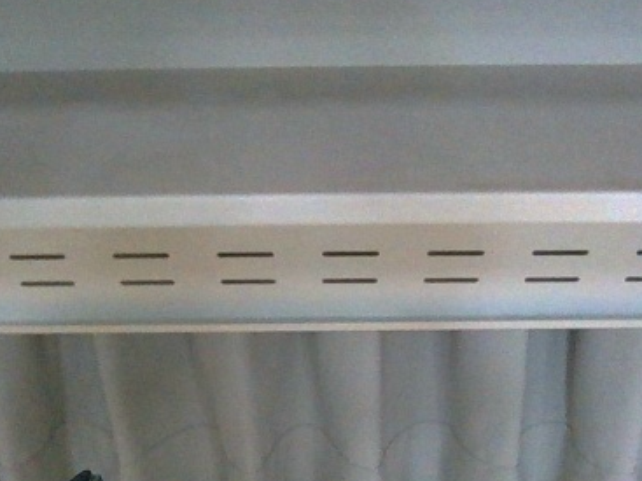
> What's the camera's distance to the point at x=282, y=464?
0.778 m
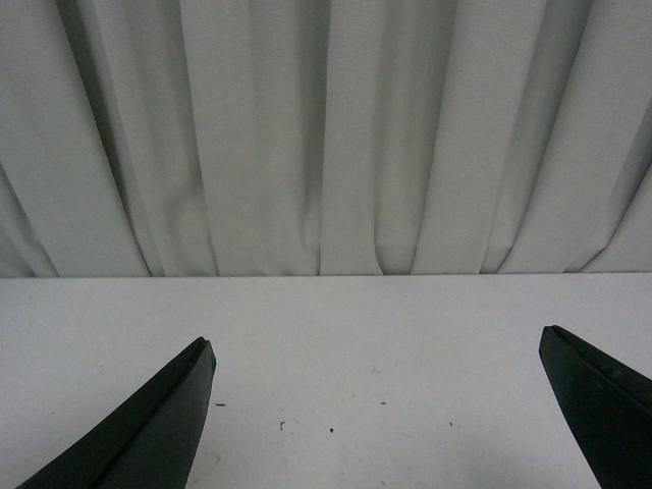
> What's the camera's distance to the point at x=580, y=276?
0.562 m
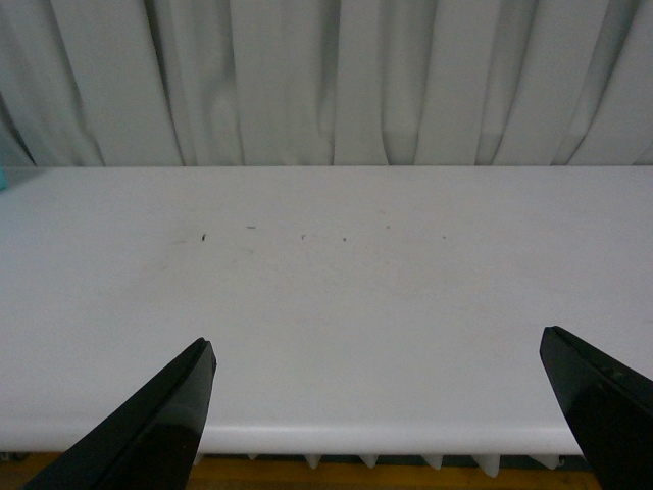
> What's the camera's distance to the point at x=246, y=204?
0.607 m
